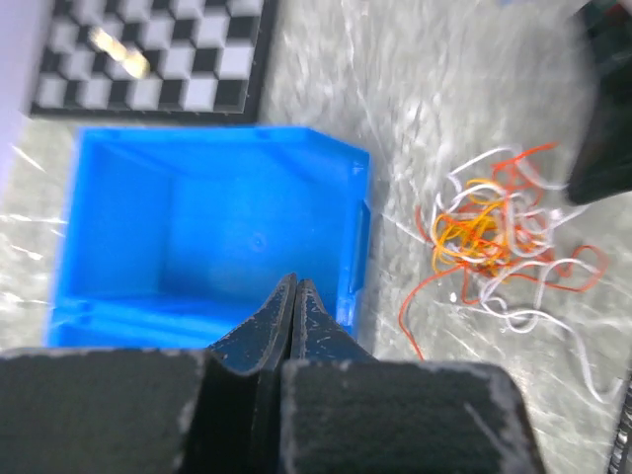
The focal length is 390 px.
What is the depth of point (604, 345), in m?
0.293
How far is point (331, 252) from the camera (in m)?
0.363
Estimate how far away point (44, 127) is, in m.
0.492
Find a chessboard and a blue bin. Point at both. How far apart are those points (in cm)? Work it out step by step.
Chessboard: at (204, 48), depth ≈ 40.9 cm
Blue bin: at (190, 221), depth ≈ 41.0 cm
Gap across the image ≈ 18.5 cm
Depth gap = 41.0 - 40.9 = 0.1 cm
Straight-line distance = √(gap across the image² + depth gap²) = √(18.5² + 0.1²) = 18.5 cm
